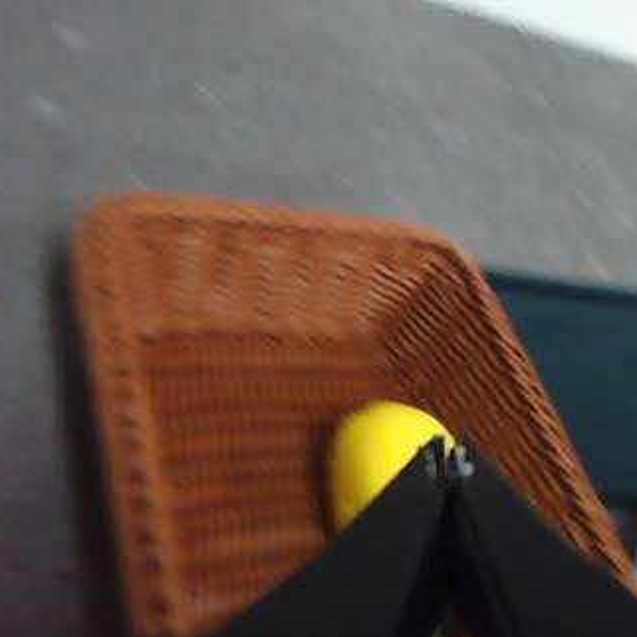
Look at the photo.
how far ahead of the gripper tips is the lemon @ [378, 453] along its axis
18.6 cm.
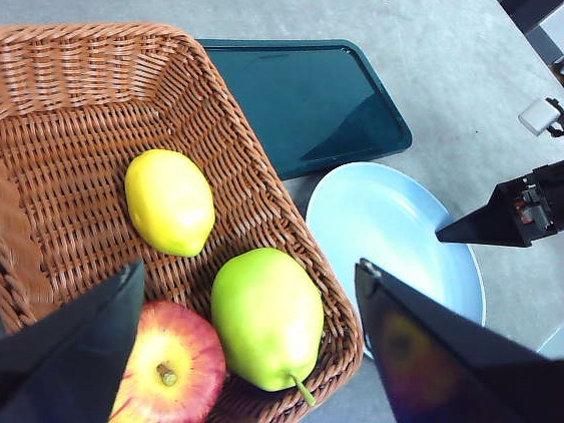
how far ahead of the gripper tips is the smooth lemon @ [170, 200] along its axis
15.3 cm.
